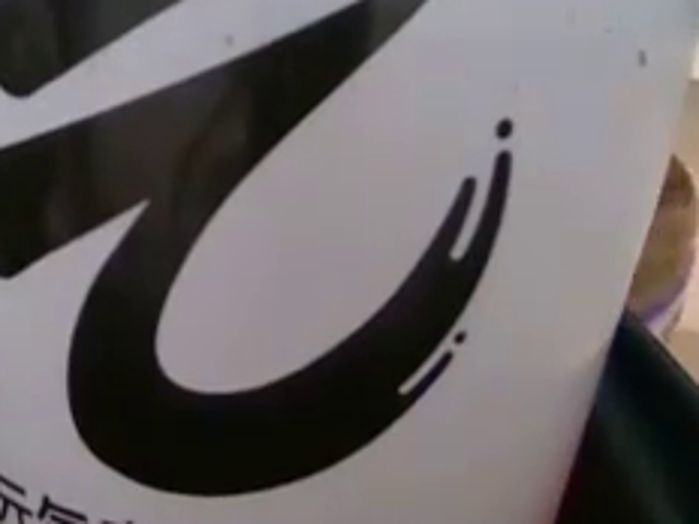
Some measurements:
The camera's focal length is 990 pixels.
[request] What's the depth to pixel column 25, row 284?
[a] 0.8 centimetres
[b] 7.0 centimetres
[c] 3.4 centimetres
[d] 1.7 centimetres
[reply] b
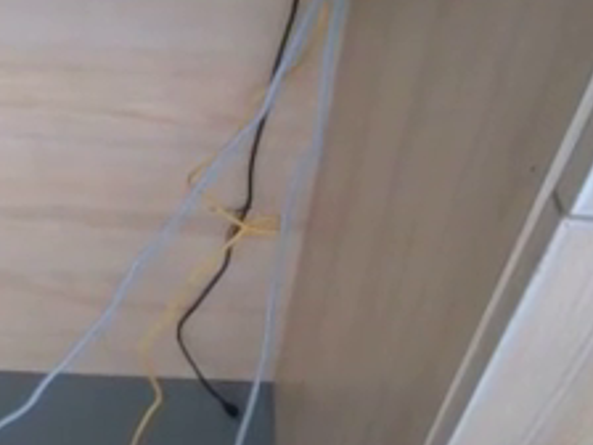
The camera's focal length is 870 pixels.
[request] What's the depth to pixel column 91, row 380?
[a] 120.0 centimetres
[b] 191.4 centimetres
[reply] a
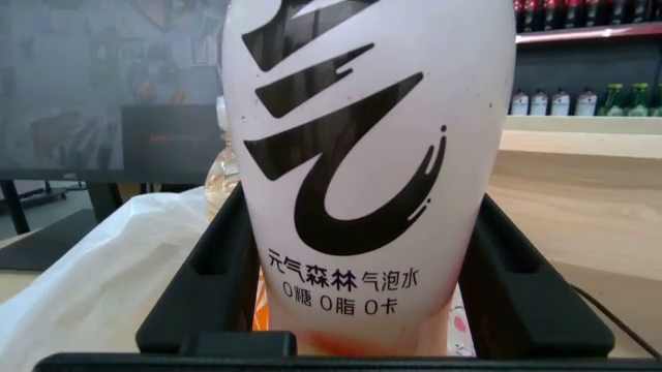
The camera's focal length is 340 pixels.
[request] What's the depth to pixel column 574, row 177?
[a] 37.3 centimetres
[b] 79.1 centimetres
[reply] a
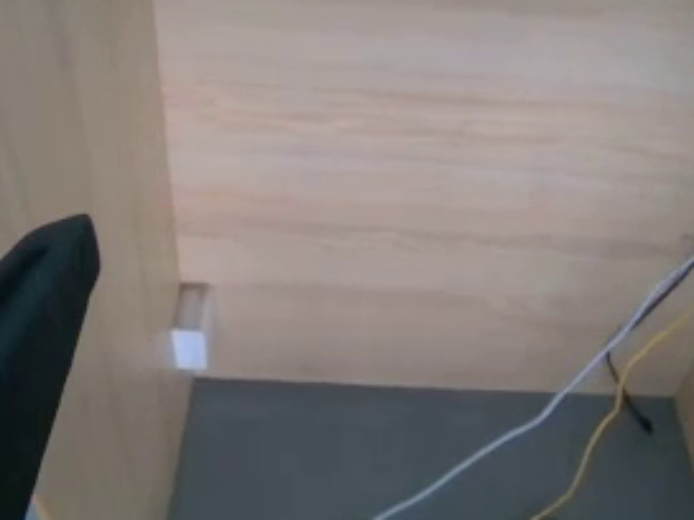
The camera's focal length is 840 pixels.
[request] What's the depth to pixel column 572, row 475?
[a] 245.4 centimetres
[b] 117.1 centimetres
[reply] b
